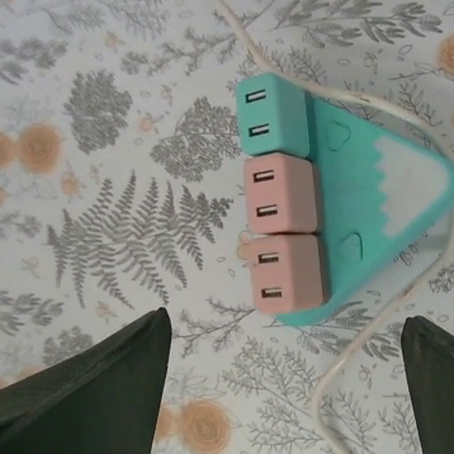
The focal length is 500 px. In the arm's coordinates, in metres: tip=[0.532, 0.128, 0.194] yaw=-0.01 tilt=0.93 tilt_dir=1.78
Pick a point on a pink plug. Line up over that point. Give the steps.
Pink plug: at (282, 198)
Spot straight below the gripper: (367, 297)
Gap right in the image ≈ -0.033 m
Gap up in the image ≈ 0.053 m
Image right, in the arm's axes = (cos(yaw), sin(yaw)) = (cos(-0.01), sin(-0.01)) = (1.000, -0.010)
Image up, in the arm's axes = (-sin(yaw), cos(yaw)) = (0.010, 1.000)
Move = gap right × image right + gap up × image up = -0.033 × (1.000, -0.010) + 0.053 × (0.010, 1.000) = (-0.032, 0.053) m
Goal = tip + move = (0.532, 0.128) + (-0.032, 0.053) = (0.500, 0.181) m
Distance to move = √((-0.032)² + 0.053²) = 0.062 m
Lined up to begin with (within 0.02 m)? 0.062 ≥ 0.02, so no
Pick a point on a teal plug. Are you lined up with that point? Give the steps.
Teal plug: at (273, 122)
Spot straight below the gripper: (367, 297)
Gap right in the image ≈ -0.037 m
Gap up in the image ≈ 0.093 m
Image right, in the arm's axes = (cos(yaw), sin(yaw)) = (cos(-0.01), sin(-0.01)) = (1.000, -0.010)
Image up, in the arm's axes = (-sin(yaw), cos(yaw)) = (0.010, 1.000)
Move = gap right × image right + gap up × image up = -0.037 × (1.000, -0.010) + 0.093 × (0.010, 1.000) = (-0.036, 0.093) m
Goal = tip + move = (0.532, 0.128) + (-0.036, 0.093) = (0.496, 0.221) m
Distance to move = √((-0.036)² + 0.093²) = 0.100 m
Lined up (within 0.02 m)? 0.100 ≥ 0.02, so no
